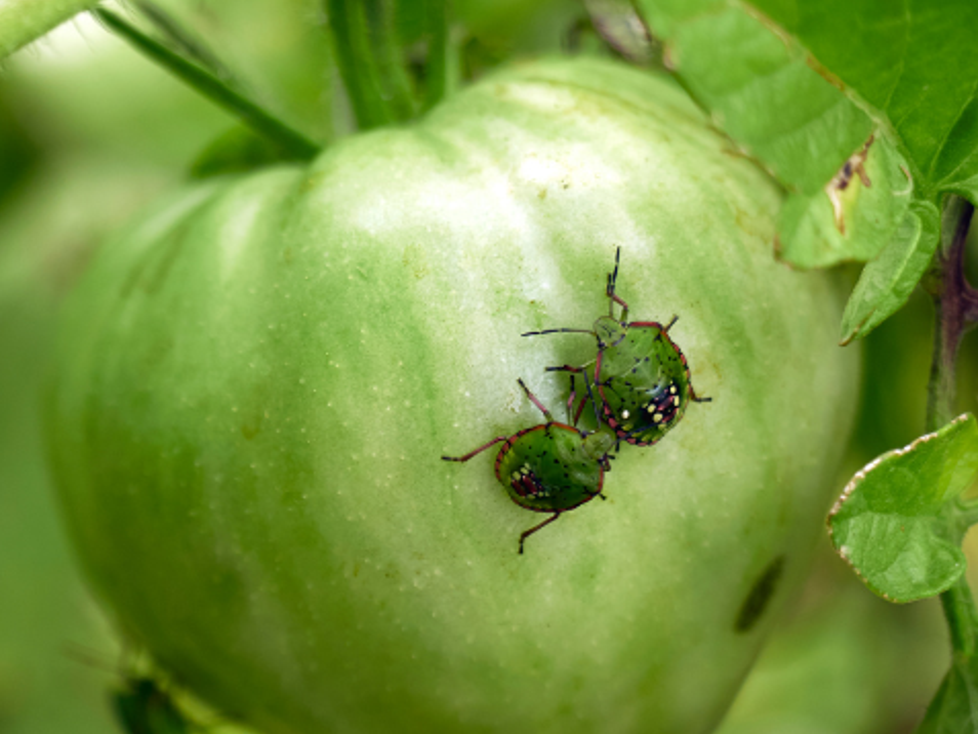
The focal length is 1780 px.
Input: Could you tell me how far apart the stink bug near (632, 372) and the point at (124, 429) really are?
Options: 30 millimetres | 50 millimetres | 84 millimetres
Output: 50 millimetres
Input: What is the distance between the camera and the stink bug near (632, 372)?
Options: 237 millimetres | 150 millimetres | 375 millimetres
Output: 150 millimetres
Input: The green stem near (950, 382) closer than 96 millimetres to the lens?
Options: No | Yes
Output: No
